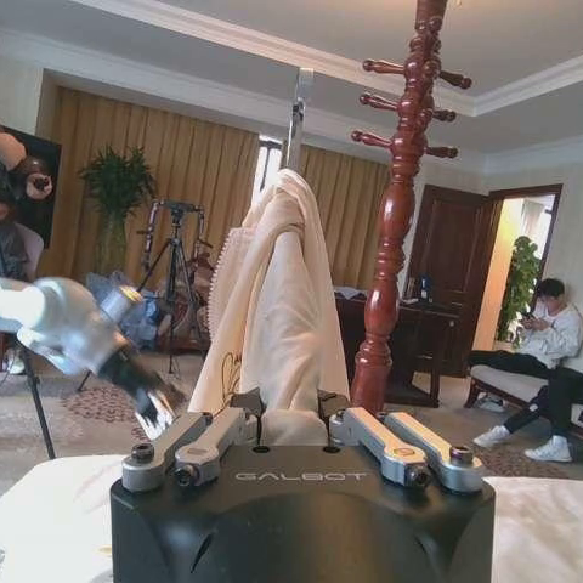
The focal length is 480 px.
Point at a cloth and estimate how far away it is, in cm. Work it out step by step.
Pixel: (556, 343)
Opposite edges: (543, 362), (565, 308)
Apparent size = √((565 - 543)² + (362 - 308)²) = 58 px
True size ≈ 49.1 cm
Depth = focal length · true size / apparent size = 480 · 49.1 / 58 = 406.3 cm
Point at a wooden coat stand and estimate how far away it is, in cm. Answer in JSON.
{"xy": [422, 67], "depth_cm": 105.6}
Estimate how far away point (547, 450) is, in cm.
310.2
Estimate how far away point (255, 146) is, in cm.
521.6
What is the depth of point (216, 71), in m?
4.107
